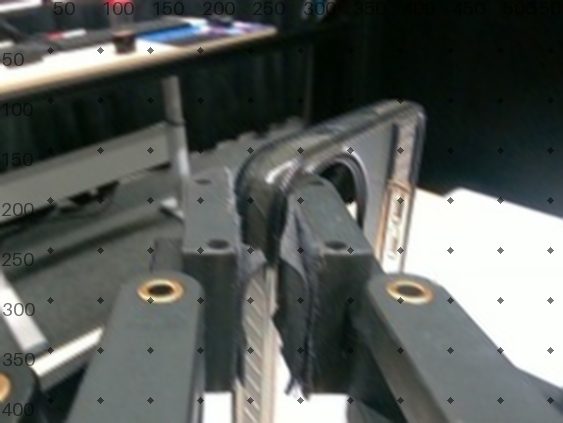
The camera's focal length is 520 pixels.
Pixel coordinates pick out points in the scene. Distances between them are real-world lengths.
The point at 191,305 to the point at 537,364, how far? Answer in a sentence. From the point at 191,305 to the point at 537,364 it is 0.43 m.
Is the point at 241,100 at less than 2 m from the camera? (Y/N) N
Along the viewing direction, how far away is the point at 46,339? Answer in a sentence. Measured from the camera, the point at 46,339 is 1.41 m away.
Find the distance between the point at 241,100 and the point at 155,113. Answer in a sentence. In the real scene, the point at 241,100 and the point at 155,113 are separated by 0.54 m, point to point.
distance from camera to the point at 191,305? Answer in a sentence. Relative to the camera, the point at 191,305 sits at a depth of 0.07 m.
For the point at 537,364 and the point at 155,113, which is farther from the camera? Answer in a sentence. Out of the point at 537,364 and the point at 155,113, the one further from the camera is the point at 155,113.
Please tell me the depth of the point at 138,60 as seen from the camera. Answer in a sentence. The picture puts the point at 138,60 at a depth of 1.17 m.
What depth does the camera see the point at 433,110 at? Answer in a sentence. In this image, the depth of the point at 433,110 is roughly 1.52 m.
